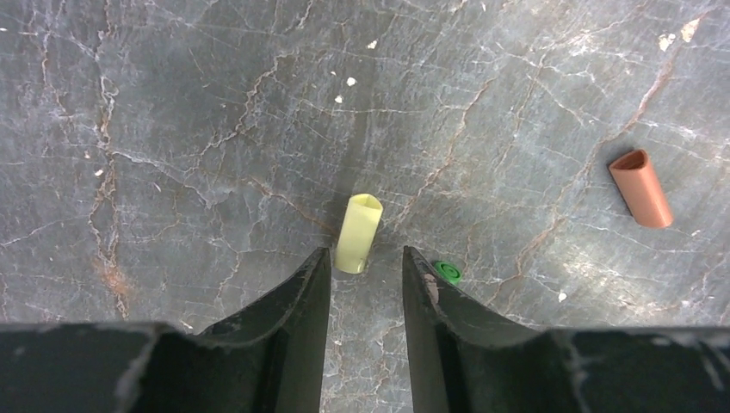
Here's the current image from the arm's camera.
- From end to end, how long is the brown cap at [632, 169], in cm? Return JSON.
- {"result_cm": 3.1}
- What's the camera's distance to the brown cap at [632, 169], in cm? Return JSON.
- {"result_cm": 13.1}
